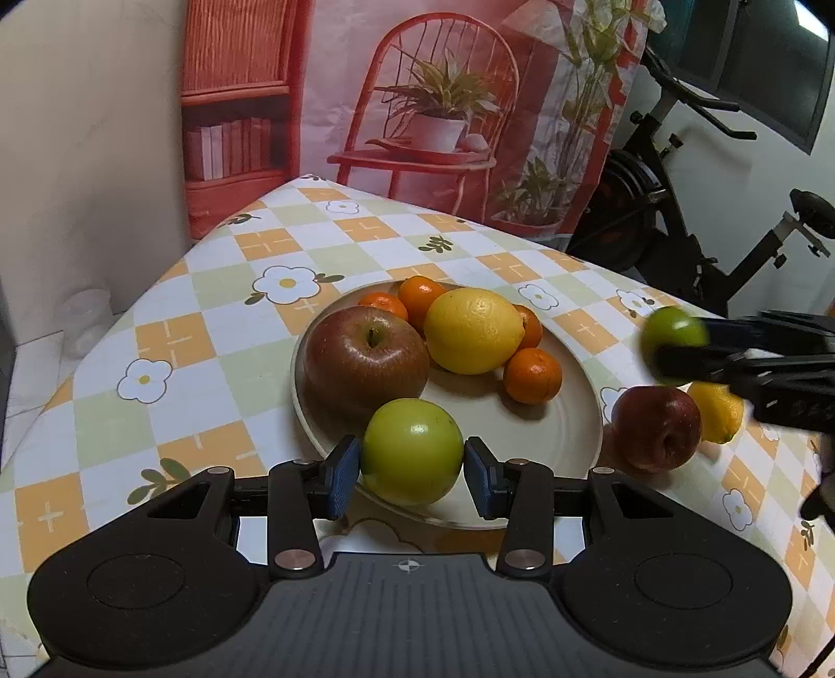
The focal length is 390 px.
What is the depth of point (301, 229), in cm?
35.2
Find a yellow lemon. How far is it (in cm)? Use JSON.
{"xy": [473, 331], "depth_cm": 21.3}
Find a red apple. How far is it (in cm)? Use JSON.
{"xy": [655, 428], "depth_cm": 18.5}
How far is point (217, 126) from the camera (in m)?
0.480
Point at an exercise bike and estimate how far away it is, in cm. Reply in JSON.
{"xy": [675, 211], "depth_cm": 96.4}
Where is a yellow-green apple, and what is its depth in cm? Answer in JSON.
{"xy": [413, 451], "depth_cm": 12.7}
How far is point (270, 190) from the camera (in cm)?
61.1
